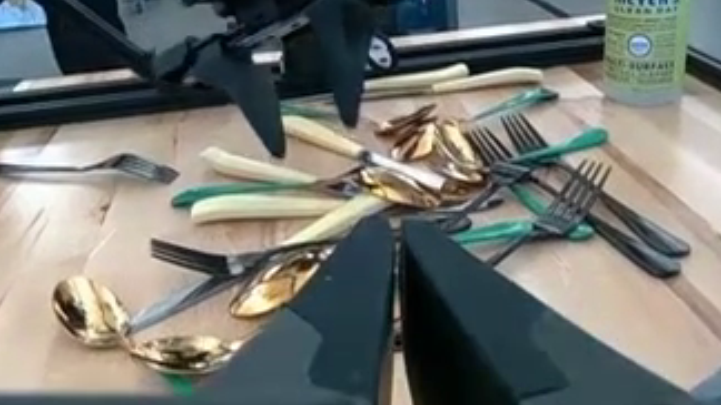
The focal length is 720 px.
> At what distance from the camera does the point at (417, 297) appear?
0.090 m
> Checking: how far is the point at (564, 190) from my camera right now?
0.499 m
> If I'm looking through this camera, how far away is the point at (283, 99)?
0.735 m
> In terms of depth, which comes first from the camera: the point at (528, 332) or the point at (463, 236)?
The point at (528, 332)
> Of the point at (593, 136) and the point at (1, 25), is the latter farther from the camera?
Yep
> Judging from the image, how far is the point at (1, 25) from the point at (417, 297)?
3.812 m
